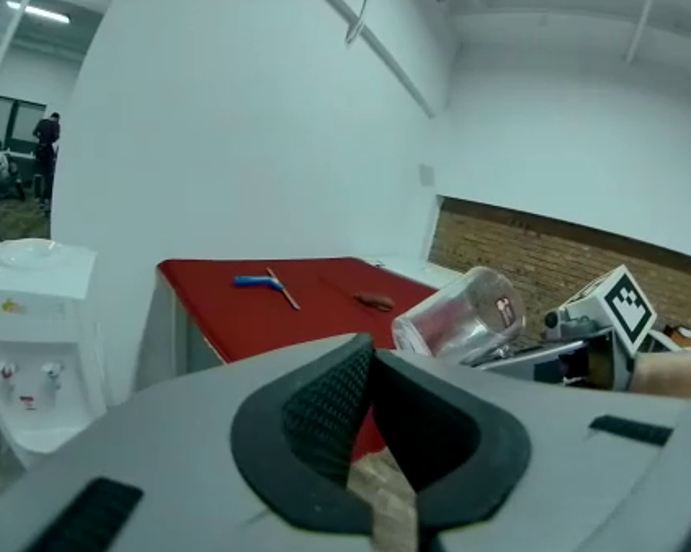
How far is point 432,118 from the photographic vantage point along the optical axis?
76.17 inches

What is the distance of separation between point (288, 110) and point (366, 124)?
0.606 m

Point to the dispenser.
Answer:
(18,343)

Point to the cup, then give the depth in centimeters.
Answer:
[461, 319], 18.4 centimeters

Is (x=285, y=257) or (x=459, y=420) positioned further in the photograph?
(x=285, y=257)

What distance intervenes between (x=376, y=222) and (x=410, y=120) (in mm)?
934

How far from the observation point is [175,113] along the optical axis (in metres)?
0.651

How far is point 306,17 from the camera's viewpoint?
0.767 meters

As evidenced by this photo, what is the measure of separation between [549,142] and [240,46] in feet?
7.781

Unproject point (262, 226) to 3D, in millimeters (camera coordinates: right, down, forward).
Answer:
(-397, -227, 1119)

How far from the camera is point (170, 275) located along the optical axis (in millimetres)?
789

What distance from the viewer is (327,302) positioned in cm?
90.3

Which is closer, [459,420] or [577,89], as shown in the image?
[459,420]

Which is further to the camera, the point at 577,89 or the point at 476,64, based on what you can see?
the point at 476,64

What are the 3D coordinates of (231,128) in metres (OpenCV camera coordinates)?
(-0.470, -0.566, 0.821)

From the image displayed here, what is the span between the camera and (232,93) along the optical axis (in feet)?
2.483

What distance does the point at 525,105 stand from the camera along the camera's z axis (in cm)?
154.3

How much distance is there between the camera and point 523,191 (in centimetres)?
171.9

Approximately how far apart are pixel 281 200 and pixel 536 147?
2.158 metres
